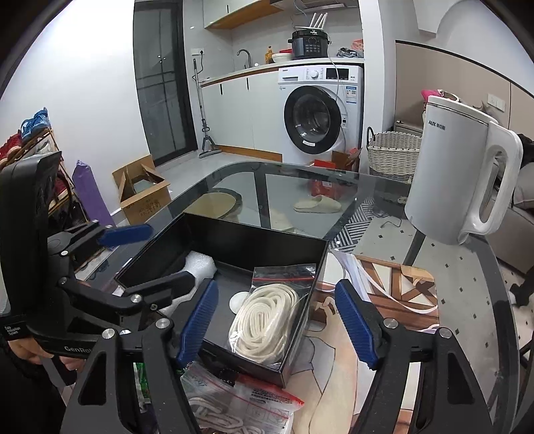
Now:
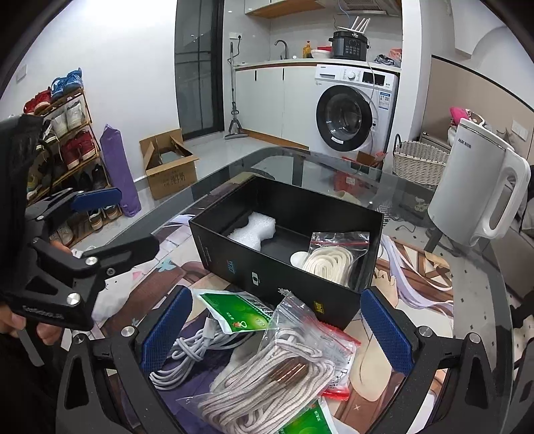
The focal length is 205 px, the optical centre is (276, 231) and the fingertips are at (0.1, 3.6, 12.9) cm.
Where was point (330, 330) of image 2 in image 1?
[265, 390]
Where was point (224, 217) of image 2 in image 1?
[155, 265]
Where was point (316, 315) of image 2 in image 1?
[248, 373]
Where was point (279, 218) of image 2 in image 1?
[219, 254]
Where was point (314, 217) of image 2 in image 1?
[260, 248]
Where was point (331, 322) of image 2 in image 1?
[268, 380]
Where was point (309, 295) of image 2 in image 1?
[229, 362]
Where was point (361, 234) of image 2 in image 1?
[306, 266]
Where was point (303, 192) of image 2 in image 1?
[237, 226]
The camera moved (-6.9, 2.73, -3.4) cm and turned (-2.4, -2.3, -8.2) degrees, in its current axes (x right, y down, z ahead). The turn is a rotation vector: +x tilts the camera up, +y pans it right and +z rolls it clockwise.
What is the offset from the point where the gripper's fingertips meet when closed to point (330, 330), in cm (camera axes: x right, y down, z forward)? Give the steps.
Match in image 1: (265, 390)
Lens distortion: too large to triangulate
Depth by eye ≈ 16.4 cm
Right of the camera ≈ 4.8 cm
Down from the camera ≈ 8.9 cm
Offset = (right, down, depth) - fingertips = (4.8, 8.9, 16.4) - (0.1, 3.6, 12.9) = (4.7, 5.3, 3.5) cm
If I closed now, would that point be between the fingertips? no
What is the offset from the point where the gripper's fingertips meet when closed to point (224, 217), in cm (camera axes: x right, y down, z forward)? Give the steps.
Match in image 1: (155, 265)
Lens distortion: too large to triangulate
Depth by eye ≈ 24.0 cm
Right of the camera ≈ -6.3 cm
Down from the camera ≈ -1.6 cm
Offset = (right, down, depth) - fingertips = (-6.3, -1.6, 24.0) - (0.1, 3.6, 12.9) = (-6.4, -5.2, 11.1) cm
If I closed now, would that point be between the fingertips? no
